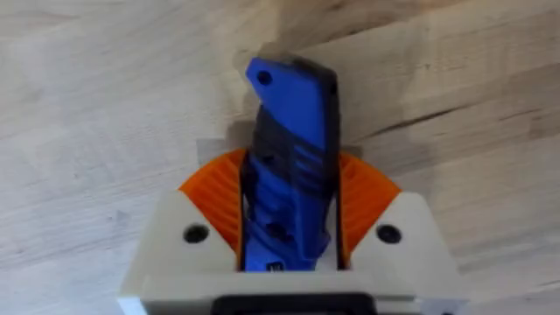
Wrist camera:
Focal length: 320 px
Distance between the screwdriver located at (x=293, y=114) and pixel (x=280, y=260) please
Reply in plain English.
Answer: The Euclidean distance from the screwdriver located at (x=293, y=114) to pixel (x=280, y=260) measures 8.4 cm.
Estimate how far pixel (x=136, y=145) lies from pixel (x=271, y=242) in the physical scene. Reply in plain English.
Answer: The distance of pixel (x=271, y=242) from pixel (x=136, y=145) is about 9.8 cm.
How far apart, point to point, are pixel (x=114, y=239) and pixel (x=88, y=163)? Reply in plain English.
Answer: The Euclidean distance from pixel (x=114, y=239) to pixel (x=88, y=163) measures 6.0 cm.
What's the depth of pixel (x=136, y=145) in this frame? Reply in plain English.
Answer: The camera is separated from pixel (x=136, y=145) by 19.1 cm.
